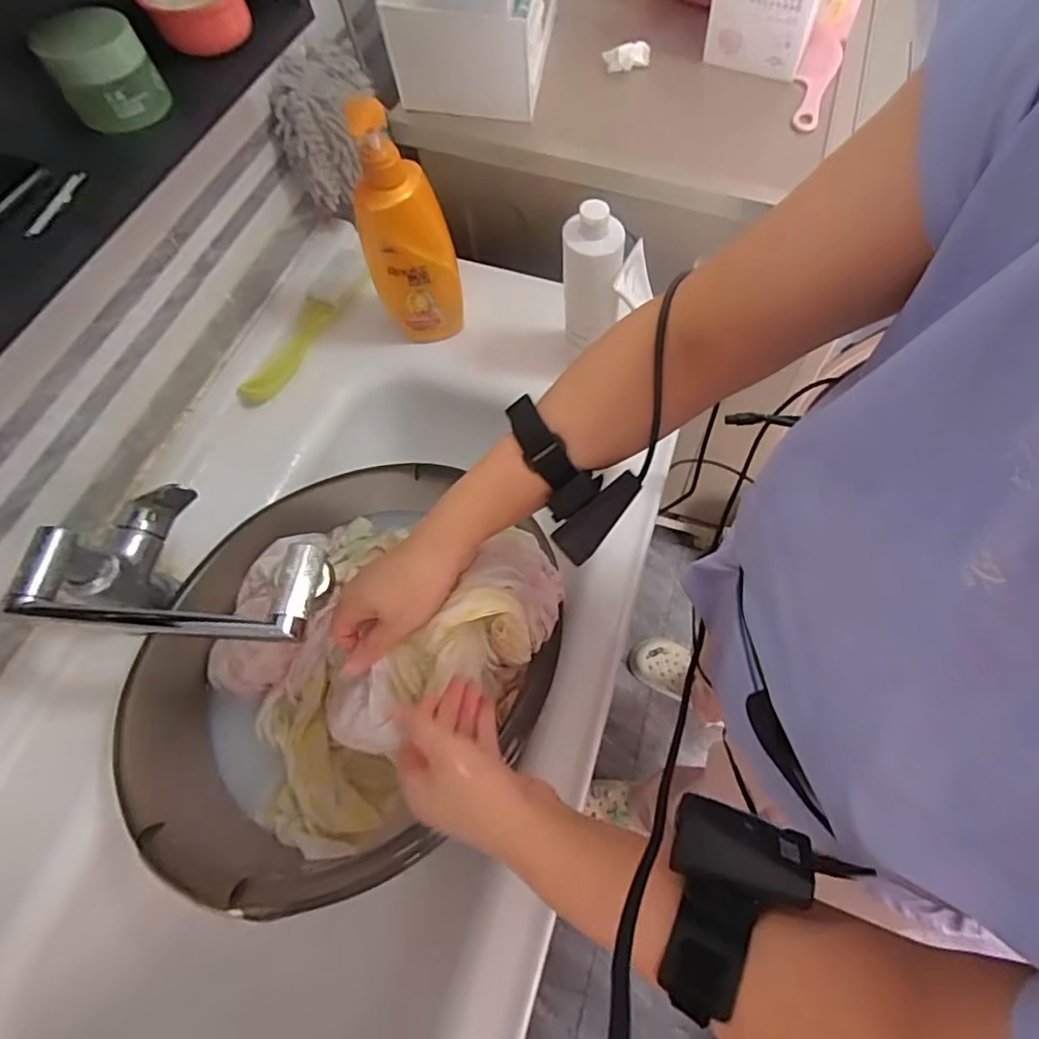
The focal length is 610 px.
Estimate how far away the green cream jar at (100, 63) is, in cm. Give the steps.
Endpoints: (63, 12), (142, 131)
Real size: about 10.1 cm
Apparent size = sqrt((142 - 63)^2 + (131 - 12)^2) = 143 px
Depth = focal length * real size / apparent size = 610 * 10.1 / 143 = 43.1 cm
